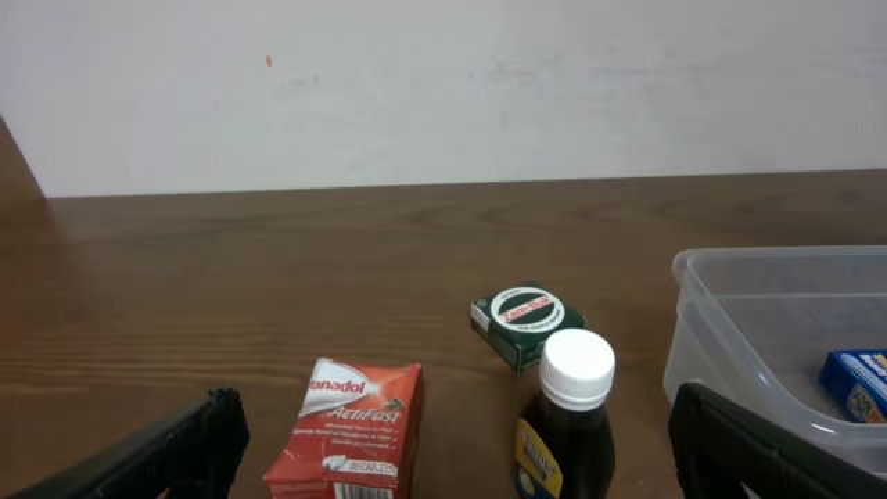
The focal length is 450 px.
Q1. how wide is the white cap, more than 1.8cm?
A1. yes

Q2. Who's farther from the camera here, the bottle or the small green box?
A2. It would be the small green box.

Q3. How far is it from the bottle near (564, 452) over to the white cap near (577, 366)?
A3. It's about 4.5cm.

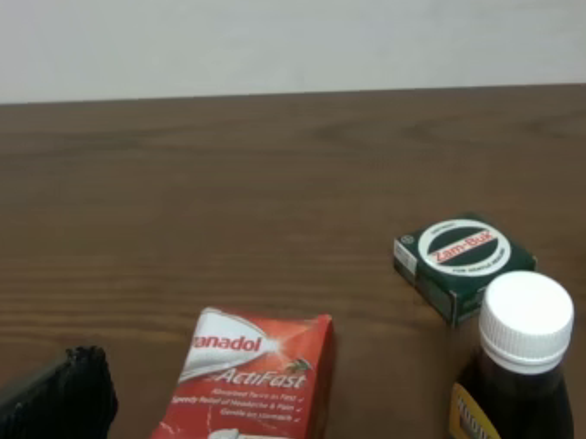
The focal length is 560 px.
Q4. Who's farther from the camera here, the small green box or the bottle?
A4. It would be the small green box.

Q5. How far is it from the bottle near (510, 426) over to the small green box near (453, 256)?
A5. It's about 14.8cm.

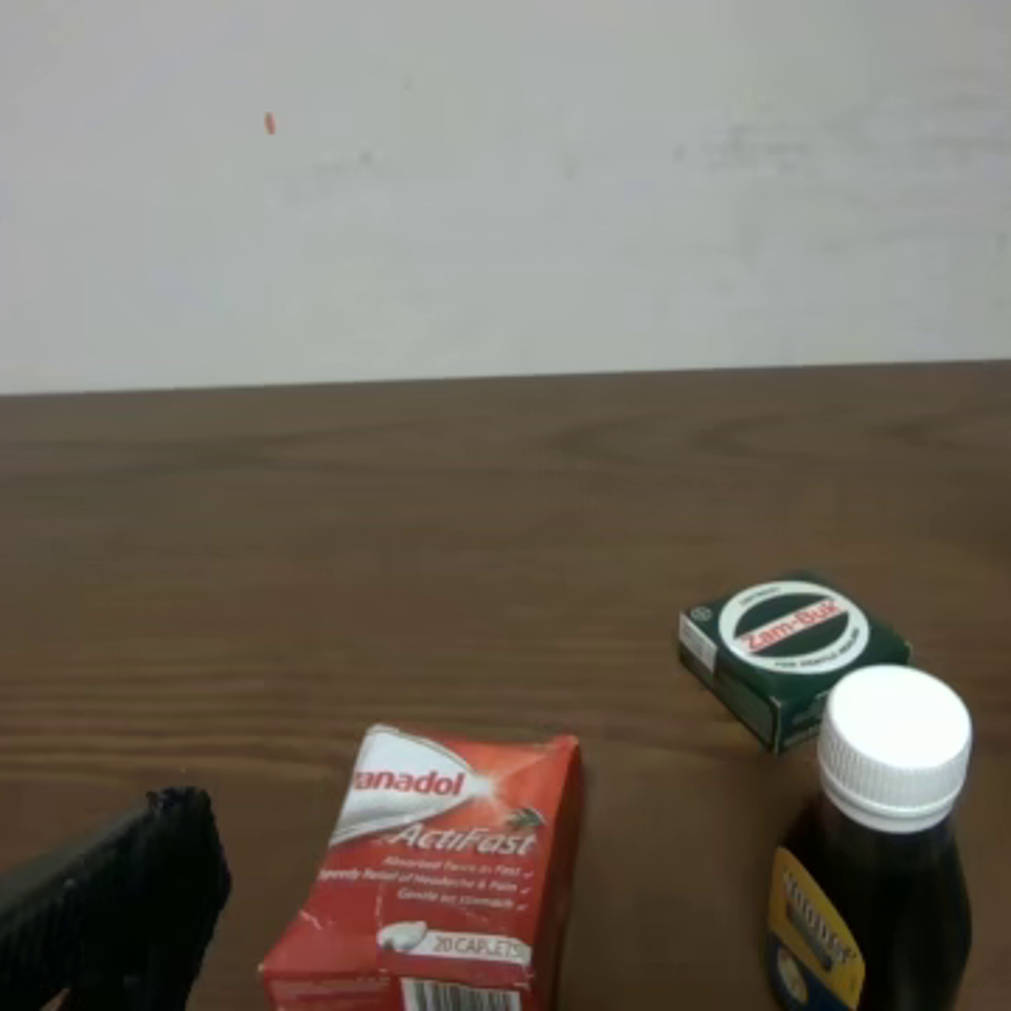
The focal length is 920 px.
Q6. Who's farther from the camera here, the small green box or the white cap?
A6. It would be the small green box.

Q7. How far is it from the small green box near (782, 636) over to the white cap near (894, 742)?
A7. It's about 16.2cm.

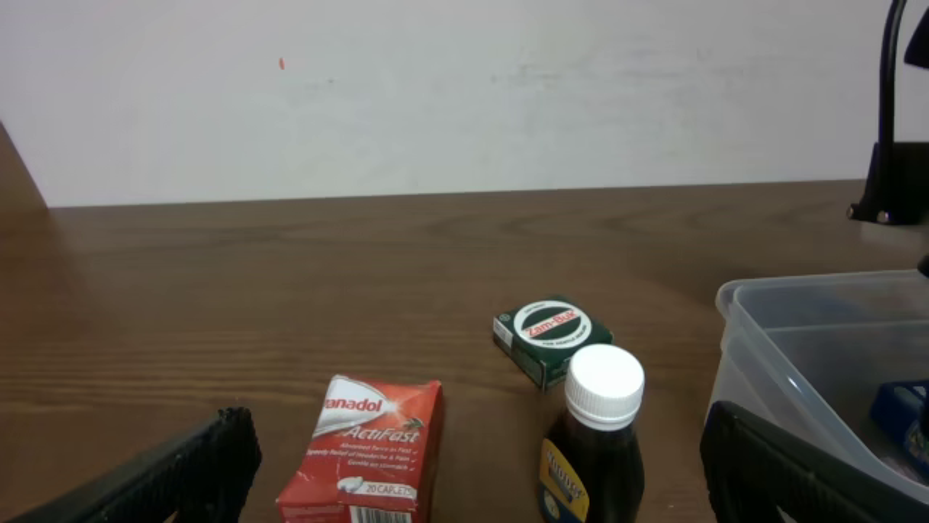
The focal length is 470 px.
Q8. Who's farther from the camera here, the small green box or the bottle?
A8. It would be the small green box.

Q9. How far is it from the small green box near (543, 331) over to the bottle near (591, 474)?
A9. It's about 14.9cm.

